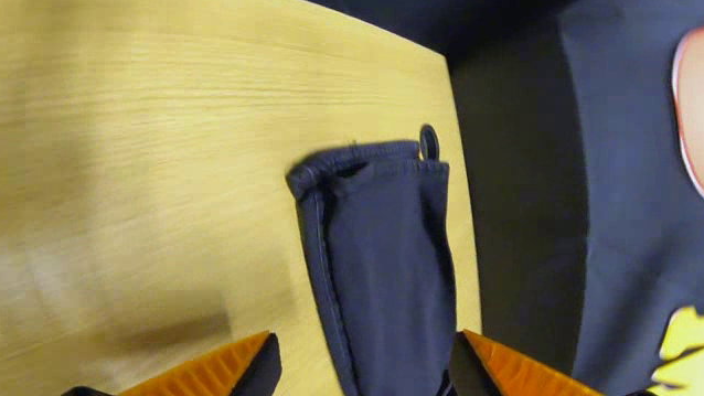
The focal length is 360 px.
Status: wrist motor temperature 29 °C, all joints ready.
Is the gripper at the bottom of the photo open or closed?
Open
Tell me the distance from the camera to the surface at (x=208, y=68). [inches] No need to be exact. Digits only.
6
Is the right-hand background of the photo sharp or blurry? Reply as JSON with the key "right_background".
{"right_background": "blurry"}
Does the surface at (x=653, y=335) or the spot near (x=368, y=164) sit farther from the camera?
surface at (x=653, y=335)
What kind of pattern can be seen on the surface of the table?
Light wood grain
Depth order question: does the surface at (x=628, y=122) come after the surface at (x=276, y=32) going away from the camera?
Yep.
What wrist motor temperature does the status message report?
The wrist motor temperature is reported as 29 °C.
